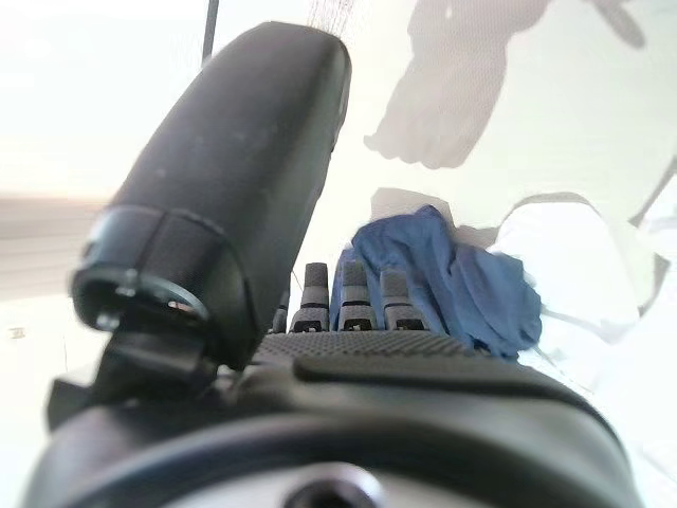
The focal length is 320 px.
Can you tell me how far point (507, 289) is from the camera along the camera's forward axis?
300mm

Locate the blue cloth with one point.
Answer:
(456, 279)

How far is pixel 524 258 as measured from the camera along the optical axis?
31.9cm

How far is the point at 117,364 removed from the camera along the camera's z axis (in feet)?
0.198

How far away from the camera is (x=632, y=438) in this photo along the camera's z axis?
0.245 m

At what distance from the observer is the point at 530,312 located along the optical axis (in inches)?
11.75

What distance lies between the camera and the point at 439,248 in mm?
350

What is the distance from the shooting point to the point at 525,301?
30.0 centimetres
